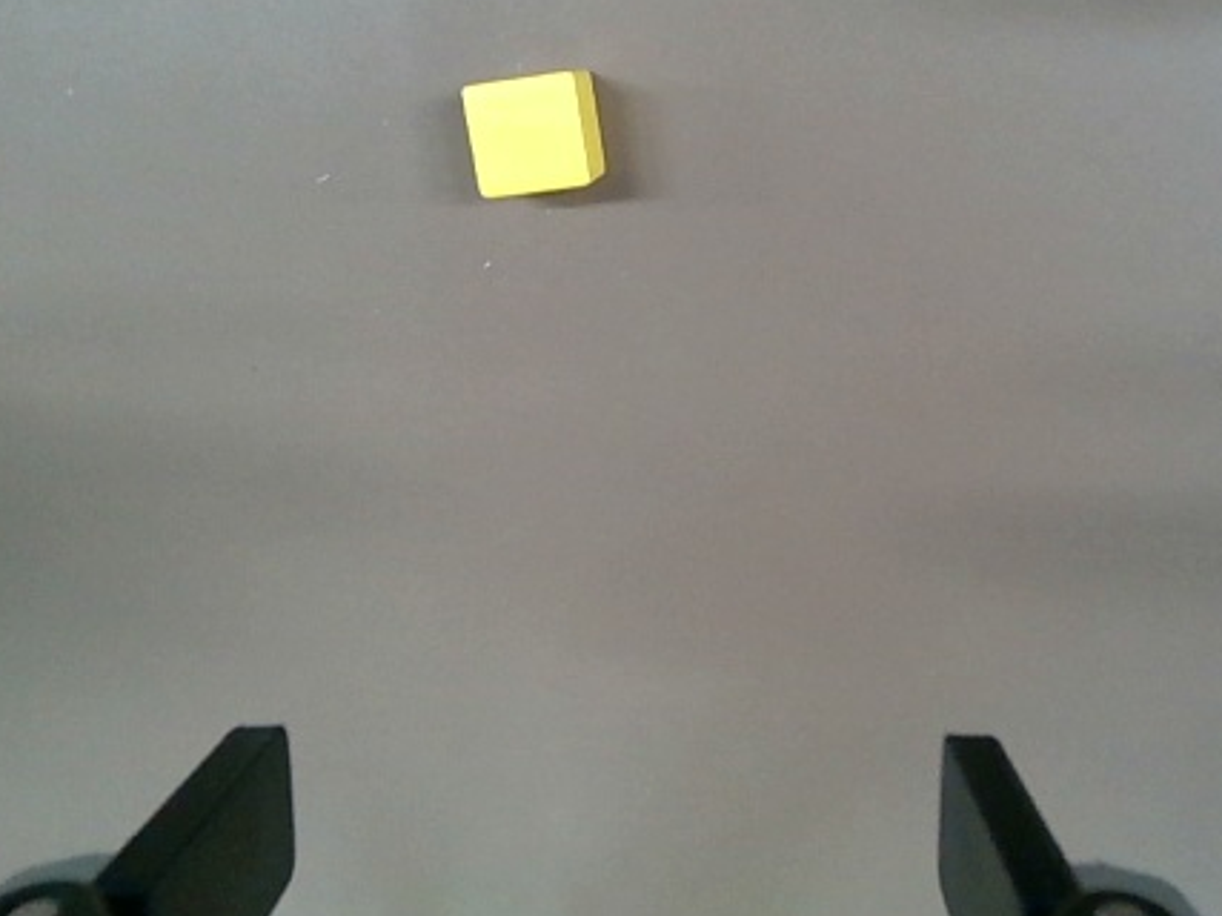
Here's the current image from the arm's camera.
<question>Can you estimate how wide the block at <530, 133> actually is?</question>
<answer>About 58 mm</answer>
<question>Can you tell how far the block at <530, 133> is from the camera?</question>
<answer>About 475 mm</answer>
